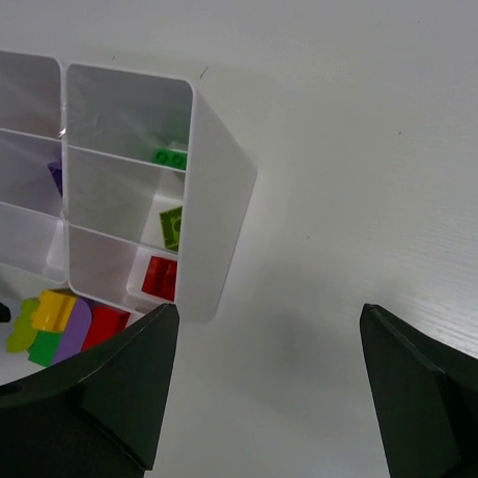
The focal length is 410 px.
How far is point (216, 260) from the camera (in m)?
0.312
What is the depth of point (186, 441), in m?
0.333
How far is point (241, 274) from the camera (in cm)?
34.2
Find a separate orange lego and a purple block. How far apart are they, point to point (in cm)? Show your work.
Separate orange lego: at (51, 316), depth ≈ 32.8 cm
Purple block: at (80, 318), depth ≈ 33.3 cm
Gap across the image ≈ 2.1 cm
Depth gap = 33.3 - 32.8 = 0.5 cm
Total distance = √(gap across the image² + depth gap²) = √(2.1² + 0.5²) = 2.2 cm
